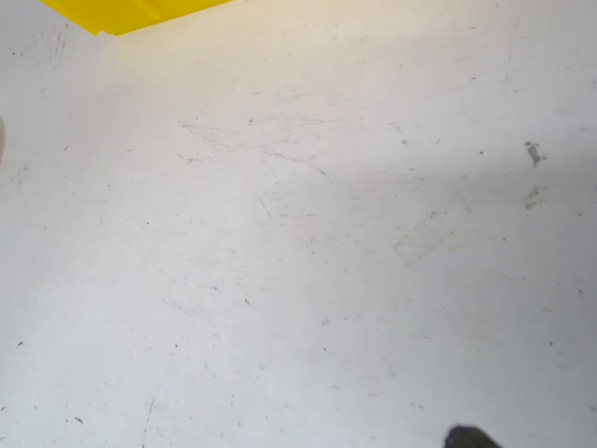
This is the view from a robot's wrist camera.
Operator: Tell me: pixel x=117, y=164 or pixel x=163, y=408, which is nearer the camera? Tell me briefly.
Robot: The closer one is pixel x=163, y=408.
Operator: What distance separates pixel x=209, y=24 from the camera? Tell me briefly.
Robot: It's about 352 mm away.
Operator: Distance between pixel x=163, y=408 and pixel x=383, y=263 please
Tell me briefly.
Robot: Around 149 mm, point to point.
